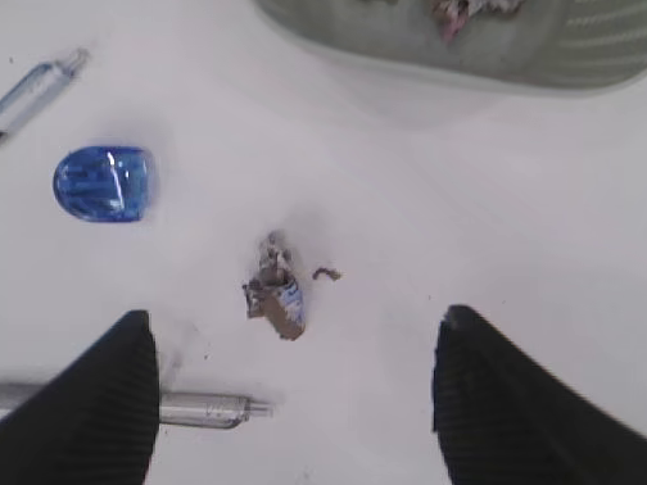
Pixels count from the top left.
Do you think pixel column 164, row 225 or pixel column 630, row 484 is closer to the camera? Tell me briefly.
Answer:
Going with pixel column 630, row 484.
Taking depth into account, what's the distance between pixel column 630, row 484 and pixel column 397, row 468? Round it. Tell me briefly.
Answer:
Somewhere around 10in.
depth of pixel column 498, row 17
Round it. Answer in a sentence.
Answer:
Pixel column 498, row 17 sits about 11in away.
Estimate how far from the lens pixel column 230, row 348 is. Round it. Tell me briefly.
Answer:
Close to 12in.
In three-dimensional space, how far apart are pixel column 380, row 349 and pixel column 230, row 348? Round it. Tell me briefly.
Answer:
Around 3in.
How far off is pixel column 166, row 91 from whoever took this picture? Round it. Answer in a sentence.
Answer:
It's roughly 12in from the lens.
